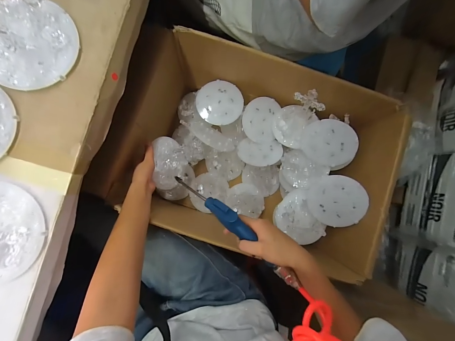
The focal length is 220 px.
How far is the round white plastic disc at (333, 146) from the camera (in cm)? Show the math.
Endpoints: (300, 144), (358, 144)
Actual size ≈ 14.4 cm
Size in pixels = 358 - 300 = 58 px
Distance = focal length * actual size / size in pixels = 220 * 14.4 / 58 = 54.6 cm
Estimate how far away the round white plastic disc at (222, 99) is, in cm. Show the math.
Endpoints: (195, 102), (243, 102)
Actual size ≈ 13.5 cm
Size in pixels = 243 - 195 = 48 px
Distance = focal length * actual size / size in pixels = 220 * 13.5 / 48 = 61.9 cm
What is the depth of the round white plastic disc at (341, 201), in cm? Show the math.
Endpoints: (306, 200), (369, 200)
Actual size ≈ 15.3 cm
Size in pixels = 369 - 306 = 63 px
Distance = focal length * actual size / size in pixels = 220 * 15.3 / 63 = 53.4 cm
